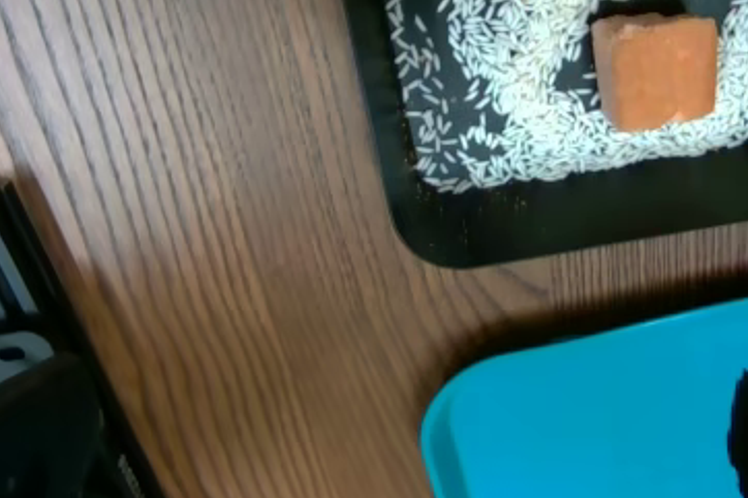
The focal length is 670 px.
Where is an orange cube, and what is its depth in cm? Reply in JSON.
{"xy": [660, 73], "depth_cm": 22.5}
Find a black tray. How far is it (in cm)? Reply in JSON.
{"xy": [434, 224], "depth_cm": 26.5}
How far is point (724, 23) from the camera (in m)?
0.241
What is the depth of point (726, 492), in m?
0.344
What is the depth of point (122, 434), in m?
0.310
